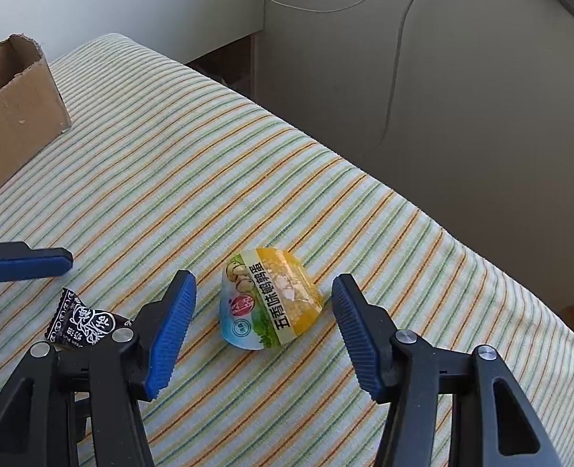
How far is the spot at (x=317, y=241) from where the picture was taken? The scene depth at the spot at (x=317, y=241) is 5.5 in.
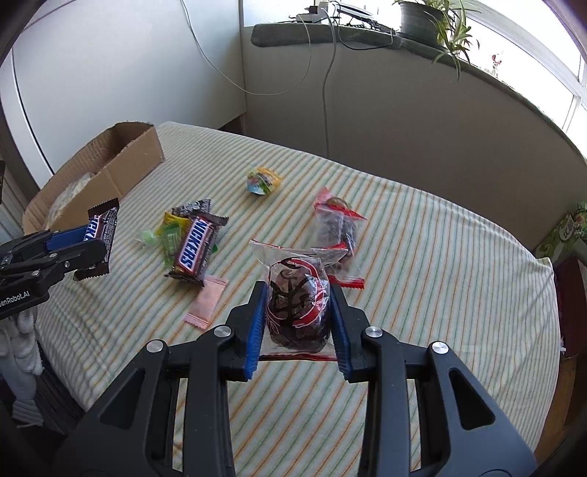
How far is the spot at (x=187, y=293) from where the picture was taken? The scene depth at the spot at (x=187, y=293) is 6.9 in.
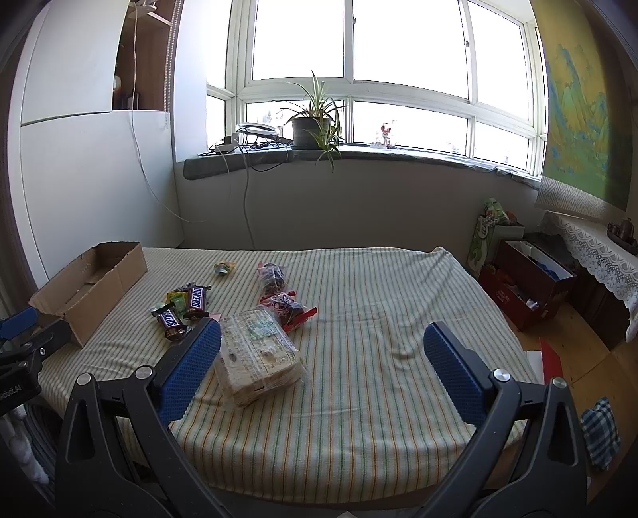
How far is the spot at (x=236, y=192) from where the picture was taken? The scene depth at the spot at (x=236, y=192) is 31.0 in.
